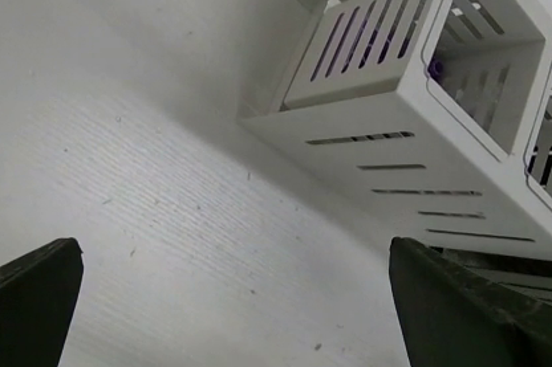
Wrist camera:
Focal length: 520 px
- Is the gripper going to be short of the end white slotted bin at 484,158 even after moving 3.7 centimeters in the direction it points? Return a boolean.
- True
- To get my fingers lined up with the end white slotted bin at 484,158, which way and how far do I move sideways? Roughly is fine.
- Right: 12 centimeters
